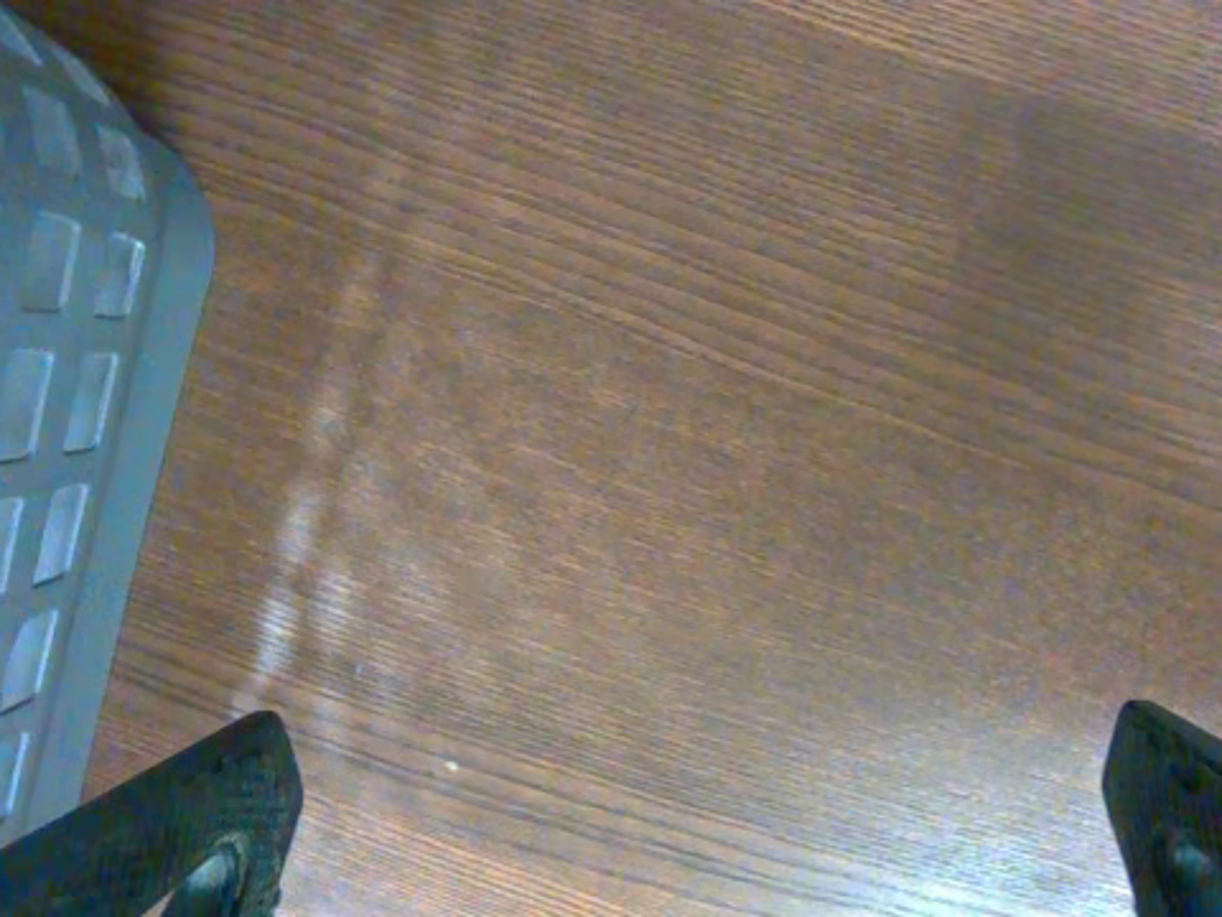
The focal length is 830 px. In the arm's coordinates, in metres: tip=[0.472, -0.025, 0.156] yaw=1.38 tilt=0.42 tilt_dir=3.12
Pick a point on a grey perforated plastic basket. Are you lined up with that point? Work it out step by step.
Grey perforated plastic basket: at (52, 230)
Where the gripper would land: (743, 549)
Error right in the image ≈ -0.154 m
Error up in the image ≈ 0.081 m
Image right, in the arm's axes = (cos(yaw), sin(yaw)) = (cos(1.38), sin(1.38)) = (0.190, 0.982)
Image up, in the arm's axes = (-sin(yaw), cos(yaw)) = (-0.982, 0.190)
Move = error right × image right + error up × image up = -0.154 × (0.190, 0.982) + 0.081 × (-0.982, 0.190) = (-0.109, -0.136) m
New position = tip + move = (0.472, -0.025) + (-0.109, -0.136) = (0.363, -0.161) m
Length of the move = √((-0.109)² + (-0.136)²) = 0.174 m
Lined up (within 0.02 m)? 0.174 ≥ 0.02, so no
